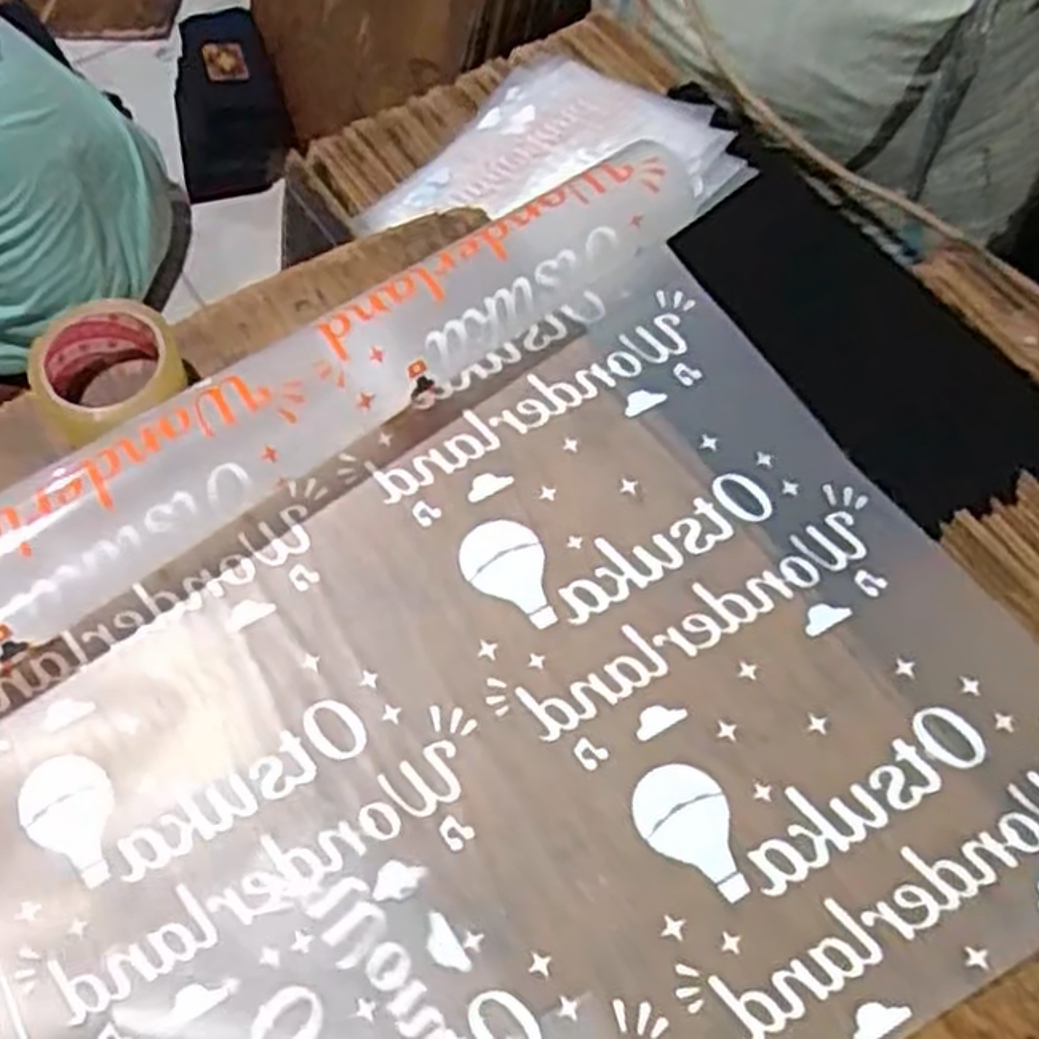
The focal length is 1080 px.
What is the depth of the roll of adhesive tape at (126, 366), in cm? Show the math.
Edges: (35, 402), (170, 327)
Real size ≈ 10.2 cm
Apparent size = sqrt((170 - 35)^2 + (402 - 327)^2) = 154 px
Distance from the camera = focal length * real size / apparent size = 1080 * 10.2 / 154 = 71.5 cm
